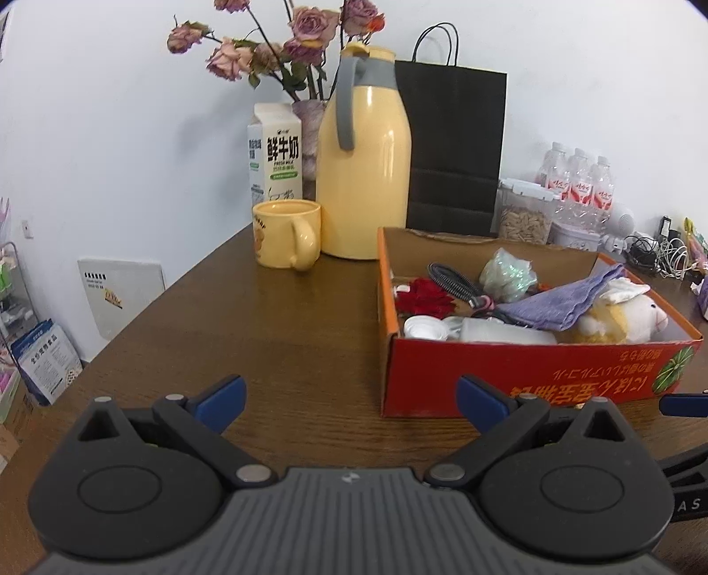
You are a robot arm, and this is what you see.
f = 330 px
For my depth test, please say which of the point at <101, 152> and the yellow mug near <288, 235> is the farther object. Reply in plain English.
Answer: Given the point at <101, 152> and the yellow mug near <288, 235>, the farther one from the lens is the point at <101, 152>.
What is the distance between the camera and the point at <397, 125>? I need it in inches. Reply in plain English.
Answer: The point at <397, 125> is at a depth of 16.2 in.
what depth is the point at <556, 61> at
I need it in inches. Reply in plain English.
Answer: The distance between the lens and the point at <556, 61> is 18.8 in.
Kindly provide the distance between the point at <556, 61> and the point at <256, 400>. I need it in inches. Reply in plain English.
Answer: The distance of the point at <556, 61> from the point at <256, 400> is about 32.3 in.
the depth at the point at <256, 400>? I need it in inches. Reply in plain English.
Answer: The point at <256, 400> lies at roughly 9.1 in from the camera.
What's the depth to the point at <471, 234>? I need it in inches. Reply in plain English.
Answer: Looking through the camera, the point at <471, 234> is about 22.6 in away.
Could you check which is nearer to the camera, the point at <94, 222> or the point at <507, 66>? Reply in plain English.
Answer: Depth-wise, of the point at <94, 222> and the point at <507, 66>, the nearer is the point at <507, 66>.
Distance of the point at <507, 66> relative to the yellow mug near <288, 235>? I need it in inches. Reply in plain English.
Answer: Measured in 3D, the distance from the yellow mug near <288, 235> to the point at <507, 66> is 22.8 in.
